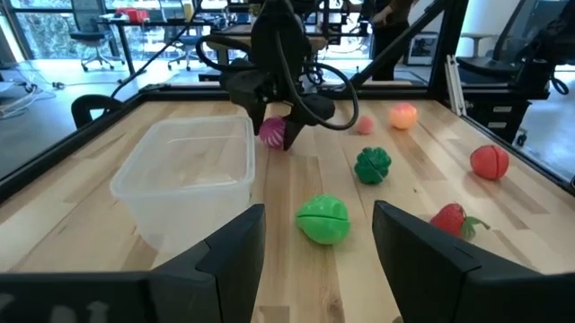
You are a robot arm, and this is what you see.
The approach-axis offset between the TCP and the round red toy fruit at [490, 157] is twenty-eight centimetres.
Measured along the approach axis, the fingertips are short of the dark green toy pepper at [374, 160] by twenty-six centimetres.
The lateral shift required before the jaws line up with the dark green toy pepper at [374, 160] is ten centimetres right.
To line up with the round red toy fruit at [490, 157], the gripper must shift right.
